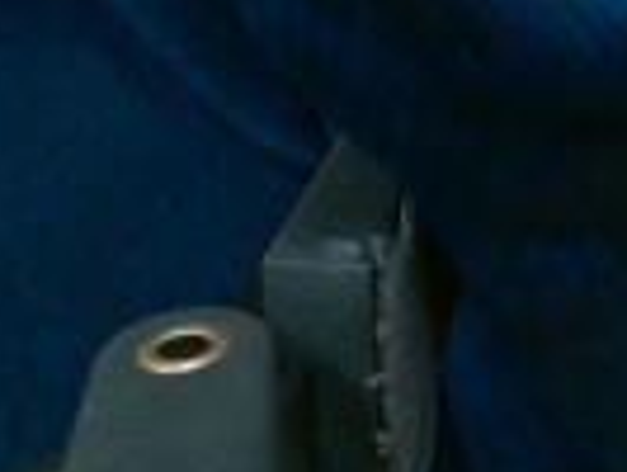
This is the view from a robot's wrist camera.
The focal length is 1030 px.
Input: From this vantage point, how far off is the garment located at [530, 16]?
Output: 3.0 inches.
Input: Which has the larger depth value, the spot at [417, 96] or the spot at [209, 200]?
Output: The spot at [209, 200].
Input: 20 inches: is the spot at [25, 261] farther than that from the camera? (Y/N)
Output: N.
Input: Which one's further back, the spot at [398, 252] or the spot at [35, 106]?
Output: The spot at [35, 106].
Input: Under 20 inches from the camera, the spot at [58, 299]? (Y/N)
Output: Y.
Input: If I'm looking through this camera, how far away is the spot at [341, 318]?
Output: 3.0 inches.
